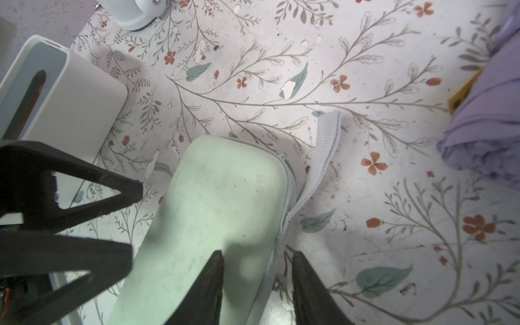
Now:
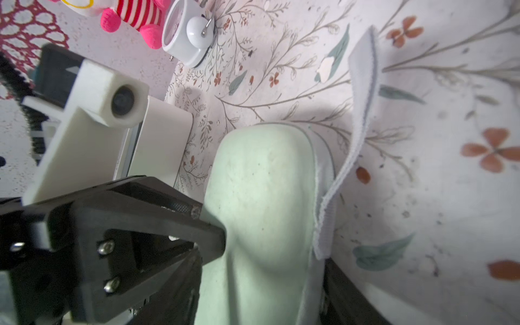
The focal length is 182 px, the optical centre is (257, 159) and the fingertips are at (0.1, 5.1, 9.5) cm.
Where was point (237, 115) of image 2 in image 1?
[197, 104]
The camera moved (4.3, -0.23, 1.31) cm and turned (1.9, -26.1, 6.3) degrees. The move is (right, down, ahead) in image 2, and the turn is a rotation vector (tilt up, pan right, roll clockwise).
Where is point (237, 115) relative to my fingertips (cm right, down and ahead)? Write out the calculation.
Match in image 1: (197, 104)
Lens distortion: small
Corrected for the turn = (197, 104) rotated by (-1.9, 26.1, -6.3) degrees = (277, 115)
Shift in x = 277 − 237 = 40 px
Pixels from centre = 277 − 257 = 20 px
Depth = (focal length × move right − pixels from centre × move ahead) / shift = (182 × 4.3 − 20 × 1.31) / 40 = (782.6 − 26.2) / 40 = 756.4 / 40 = 18.9 cm
Right of the camera ≈ -2.1 cm
Down from the camera ≈ -4.2 cm
From the fingertips = (right, down, depth) − fingertips = (-2.1, -4.2, 18.9) − (0.1, 5.1, 9.5) = (-2.2, -9.3, 9.4) cm
Is that point where the fingertips would close? no
